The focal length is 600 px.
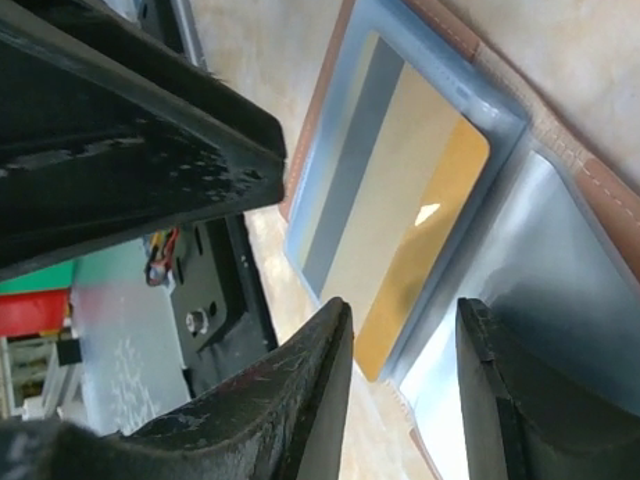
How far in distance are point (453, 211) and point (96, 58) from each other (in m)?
0.083

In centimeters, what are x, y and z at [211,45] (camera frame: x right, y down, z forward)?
(-5.1, -9.5, 30.2)

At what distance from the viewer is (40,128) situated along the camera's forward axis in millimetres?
139

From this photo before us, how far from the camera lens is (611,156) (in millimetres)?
110

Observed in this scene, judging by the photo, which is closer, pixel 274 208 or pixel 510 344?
pixel 510 344

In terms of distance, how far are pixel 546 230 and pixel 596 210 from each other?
0.038 ft

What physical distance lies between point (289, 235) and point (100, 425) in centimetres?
53.6

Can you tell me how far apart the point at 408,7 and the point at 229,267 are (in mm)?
171

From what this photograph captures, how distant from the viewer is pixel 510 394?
84mm

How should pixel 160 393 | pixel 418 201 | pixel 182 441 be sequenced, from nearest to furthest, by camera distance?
pixel 182 441 → pixel 418 201 → pixel 160 393

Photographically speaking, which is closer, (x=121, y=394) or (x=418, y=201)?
(x=418, y=201)

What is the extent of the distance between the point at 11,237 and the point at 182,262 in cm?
19.3

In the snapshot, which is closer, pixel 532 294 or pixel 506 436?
pixel 506 436

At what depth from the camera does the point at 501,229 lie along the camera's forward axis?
5.22 inches

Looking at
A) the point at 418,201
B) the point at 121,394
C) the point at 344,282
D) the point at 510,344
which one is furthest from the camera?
the point at 121,394

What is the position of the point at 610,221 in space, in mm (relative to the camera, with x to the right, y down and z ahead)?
(57, -4, 110)

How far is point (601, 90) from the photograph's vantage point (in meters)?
0.110

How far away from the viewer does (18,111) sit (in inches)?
5.39

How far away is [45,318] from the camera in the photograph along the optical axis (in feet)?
2.549

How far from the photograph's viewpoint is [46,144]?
5.55 inches

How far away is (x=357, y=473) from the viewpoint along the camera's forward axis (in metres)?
0.216

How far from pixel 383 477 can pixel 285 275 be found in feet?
0.297

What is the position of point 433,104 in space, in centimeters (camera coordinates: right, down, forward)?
(2.7, -3.1, 13.7)
